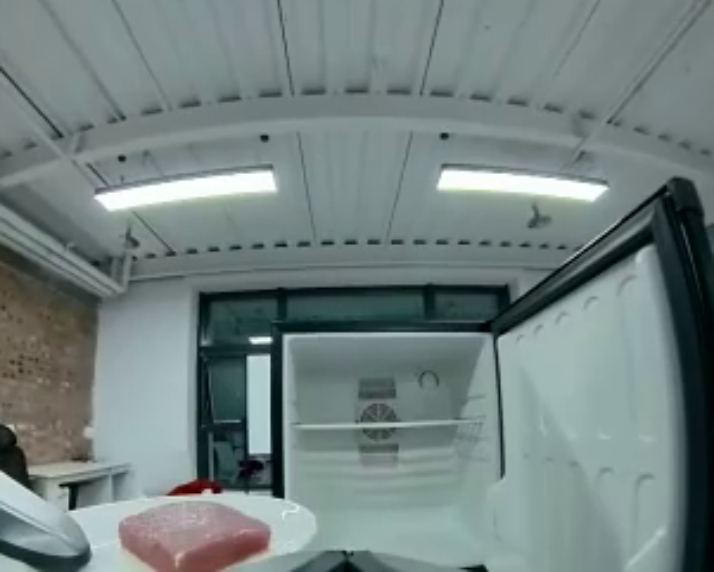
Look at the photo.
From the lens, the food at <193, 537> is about 129 millimetres away.
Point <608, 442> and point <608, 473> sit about 32 millimetres from each other.
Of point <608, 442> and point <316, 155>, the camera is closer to point <608, 442>.
